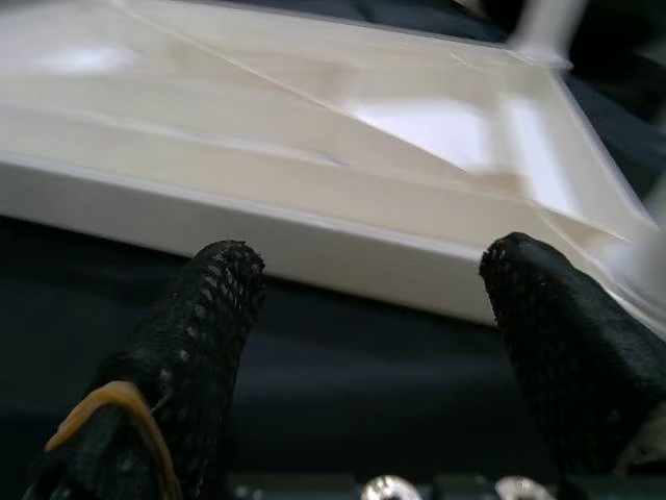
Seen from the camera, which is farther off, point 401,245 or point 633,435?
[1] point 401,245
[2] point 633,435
[1]
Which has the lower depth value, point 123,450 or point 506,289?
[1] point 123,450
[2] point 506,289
[1]
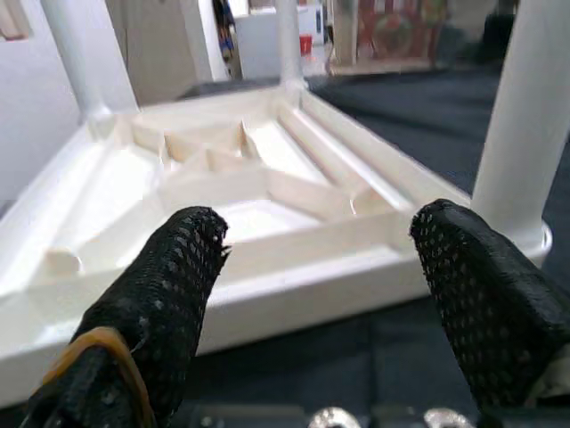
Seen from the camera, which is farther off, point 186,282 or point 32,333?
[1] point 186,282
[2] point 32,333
[2]
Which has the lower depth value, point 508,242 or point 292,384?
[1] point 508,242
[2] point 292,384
[1]
